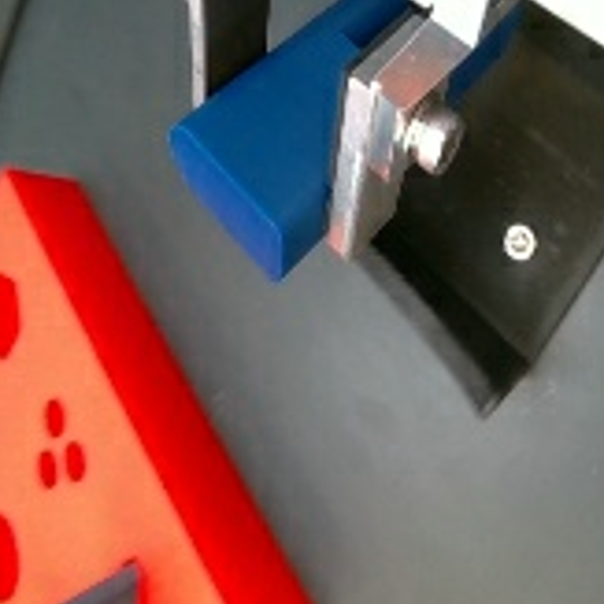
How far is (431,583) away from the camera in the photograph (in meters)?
0.242

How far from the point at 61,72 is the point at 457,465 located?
27.8 cm

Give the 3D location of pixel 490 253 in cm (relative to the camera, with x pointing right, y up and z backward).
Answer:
(7.0, 1.4, -22.2)

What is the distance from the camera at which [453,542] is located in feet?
0.781

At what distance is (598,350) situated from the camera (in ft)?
0.700

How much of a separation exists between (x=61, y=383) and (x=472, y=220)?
0.192m

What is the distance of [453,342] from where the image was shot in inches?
6.83

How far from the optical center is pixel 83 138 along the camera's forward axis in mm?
331

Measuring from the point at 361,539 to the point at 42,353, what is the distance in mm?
164

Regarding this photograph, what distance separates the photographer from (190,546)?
0.775ft

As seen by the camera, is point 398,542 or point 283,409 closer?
point 398,542

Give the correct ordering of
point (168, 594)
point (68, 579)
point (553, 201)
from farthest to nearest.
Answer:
1. point (68, 579)
2. point (168, 594)
3. point (553, 201)

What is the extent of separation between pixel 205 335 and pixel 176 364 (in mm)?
22

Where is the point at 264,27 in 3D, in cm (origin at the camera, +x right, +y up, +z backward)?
(-1.0, 5.5, -15.4)

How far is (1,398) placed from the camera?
292 mm

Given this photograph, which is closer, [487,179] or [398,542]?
[487,179]

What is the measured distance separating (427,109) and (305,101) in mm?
46

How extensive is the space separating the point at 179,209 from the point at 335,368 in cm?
10.5

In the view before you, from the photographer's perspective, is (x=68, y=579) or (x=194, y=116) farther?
(x=68, y=579)

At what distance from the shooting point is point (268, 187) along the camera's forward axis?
136mm

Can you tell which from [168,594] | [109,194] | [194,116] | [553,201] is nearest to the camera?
[194,116]

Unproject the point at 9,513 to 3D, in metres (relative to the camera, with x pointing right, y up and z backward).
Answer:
(-0.152, -0.082, -0.291)

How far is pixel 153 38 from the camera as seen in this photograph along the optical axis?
0.305 m
